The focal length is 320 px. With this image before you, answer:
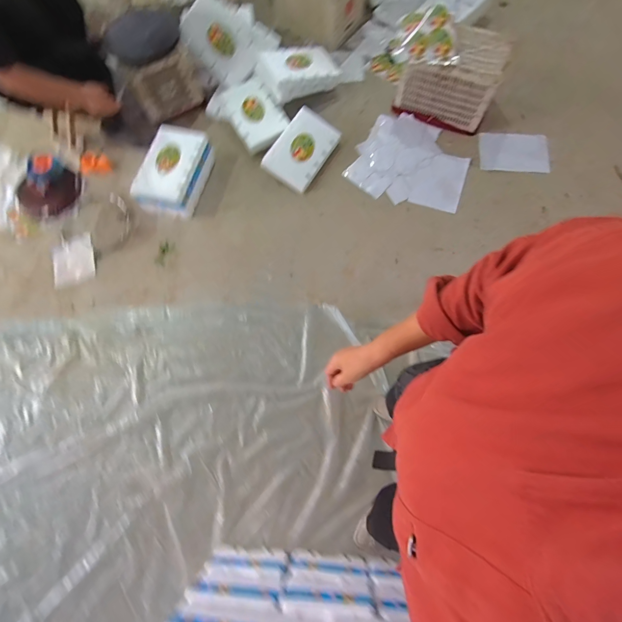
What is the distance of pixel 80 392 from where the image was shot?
132.1 cm

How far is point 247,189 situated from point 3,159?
49.88 inches

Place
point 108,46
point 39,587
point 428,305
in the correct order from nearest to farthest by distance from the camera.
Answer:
1. point 428,305
2. point 39,587
3. point 108,46

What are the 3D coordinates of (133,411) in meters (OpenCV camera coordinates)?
(-0.720, 0.408, 1.292)

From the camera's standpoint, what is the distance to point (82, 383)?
52.09 inches

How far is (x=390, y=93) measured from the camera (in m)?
1.57

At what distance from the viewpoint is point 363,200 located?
4.927 ft

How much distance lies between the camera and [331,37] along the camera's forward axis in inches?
64.09

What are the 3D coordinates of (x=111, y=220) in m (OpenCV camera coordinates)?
(-0.944, -0.430, 1.508)

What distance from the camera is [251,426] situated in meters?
1.26

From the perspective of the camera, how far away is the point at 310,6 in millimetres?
1547

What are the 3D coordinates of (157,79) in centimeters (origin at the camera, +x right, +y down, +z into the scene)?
(-71.4, -107.8, 148.7)

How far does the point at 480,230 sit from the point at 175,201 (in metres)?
1.36

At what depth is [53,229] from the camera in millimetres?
1450

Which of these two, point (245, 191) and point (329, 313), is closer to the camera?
point (329, 313)

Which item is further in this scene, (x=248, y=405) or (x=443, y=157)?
(x=443, y=157)

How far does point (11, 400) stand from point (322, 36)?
220.5 centimetres

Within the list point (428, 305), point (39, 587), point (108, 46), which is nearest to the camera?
point (428, 305)

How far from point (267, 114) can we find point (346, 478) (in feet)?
5.41

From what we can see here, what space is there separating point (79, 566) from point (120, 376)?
2.177 ft

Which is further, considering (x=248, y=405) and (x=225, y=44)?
(x=225, y=44)

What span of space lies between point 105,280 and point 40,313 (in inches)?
11.55

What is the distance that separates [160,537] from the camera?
1.16 m
